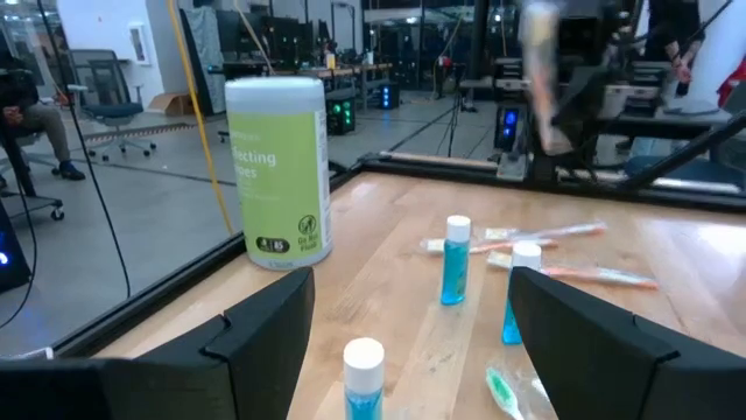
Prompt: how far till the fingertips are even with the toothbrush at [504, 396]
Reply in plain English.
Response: That'd be 11.7 centimetres.

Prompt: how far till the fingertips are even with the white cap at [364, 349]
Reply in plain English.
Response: That'd be 7.3 centimetres.

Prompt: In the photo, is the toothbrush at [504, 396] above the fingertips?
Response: No.

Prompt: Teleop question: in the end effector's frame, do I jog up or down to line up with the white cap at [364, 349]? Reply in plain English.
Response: Move down.

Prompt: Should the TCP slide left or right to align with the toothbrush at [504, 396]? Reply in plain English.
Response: My answer: right.

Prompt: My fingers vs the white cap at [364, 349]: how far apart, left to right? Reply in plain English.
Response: That's 1.7 centimetres left.

